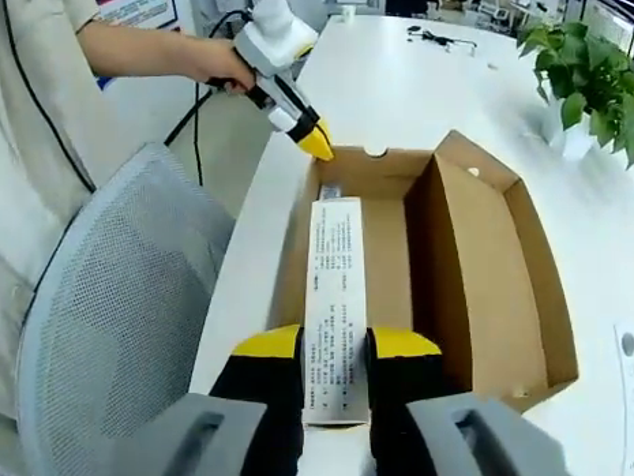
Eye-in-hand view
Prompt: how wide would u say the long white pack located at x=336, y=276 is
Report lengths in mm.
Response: 27 mm.

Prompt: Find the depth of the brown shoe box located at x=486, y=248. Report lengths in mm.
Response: 279 mm.

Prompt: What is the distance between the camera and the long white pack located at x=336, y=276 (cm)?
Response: 13 cm.

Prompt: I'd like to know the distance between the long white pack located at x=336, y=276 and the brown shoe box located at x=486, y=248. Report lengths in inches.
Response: 9 in.

